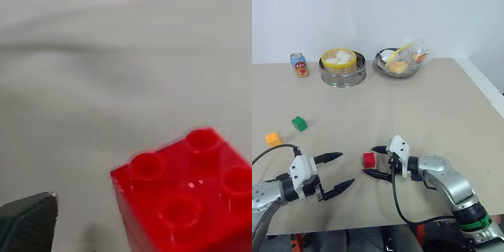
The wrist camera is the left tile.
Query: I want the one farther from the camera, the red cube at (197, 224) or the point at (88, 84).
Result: The point at (88, 84).
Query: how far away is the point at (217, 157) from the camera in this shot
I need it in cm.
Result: 9.1cm.
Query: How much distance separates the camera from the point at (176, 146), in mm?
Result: 96mm.
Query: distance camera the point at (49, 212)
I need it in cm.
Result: 9.7cm.
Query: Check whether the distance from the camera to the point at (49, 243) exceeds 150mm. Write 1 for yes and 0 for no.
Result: 0
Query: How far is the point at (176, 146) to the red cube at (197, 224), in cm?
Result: 2.4cm.
